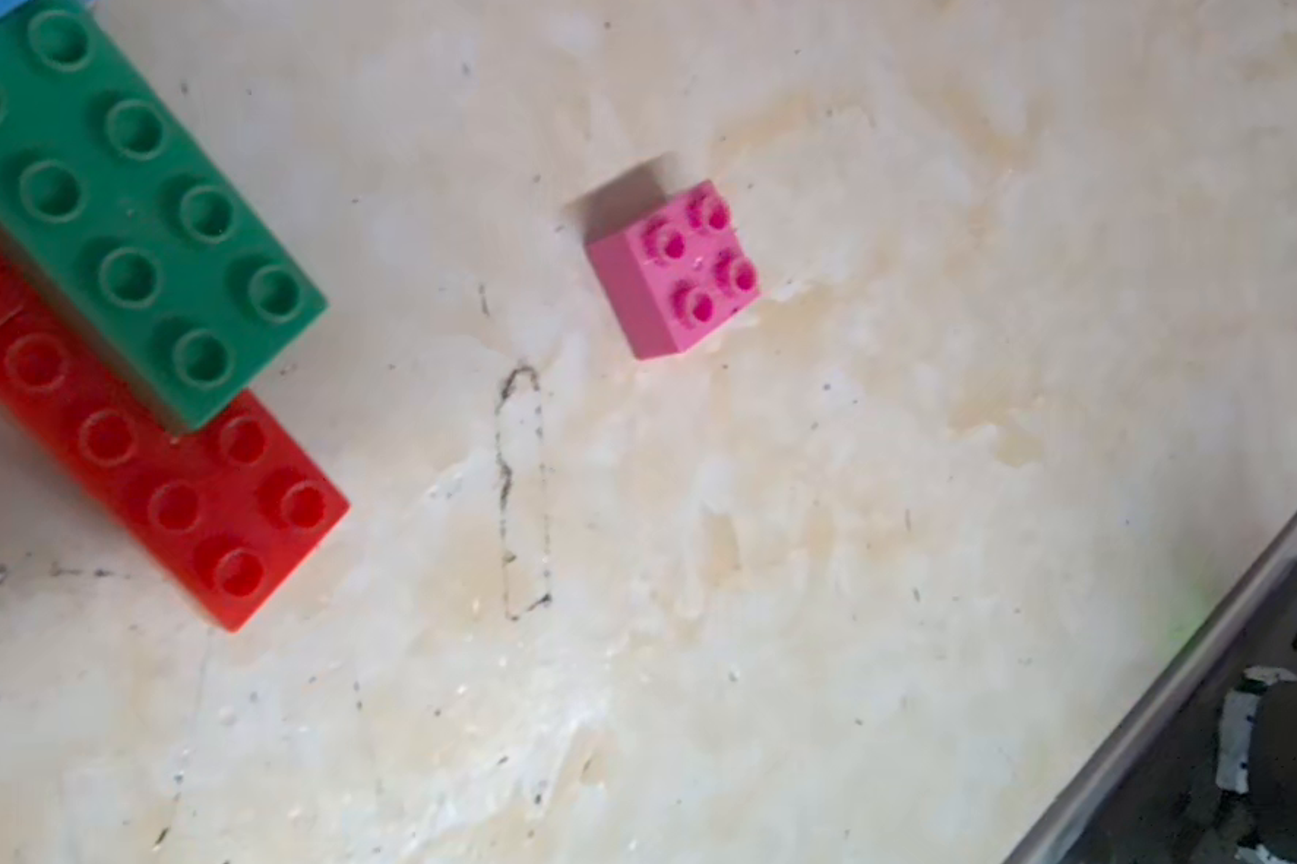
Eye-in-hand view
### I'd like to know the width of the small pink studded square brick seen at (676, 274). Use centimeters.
Something like 3.6 cm.

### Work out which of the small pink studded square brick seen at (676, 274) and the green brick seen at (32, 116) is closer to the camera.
The green brick, by the look of it.

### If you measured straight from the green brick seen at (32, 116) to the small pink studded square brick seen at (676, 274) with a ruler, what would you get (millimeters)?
Roughly 141 mm in a straight line.

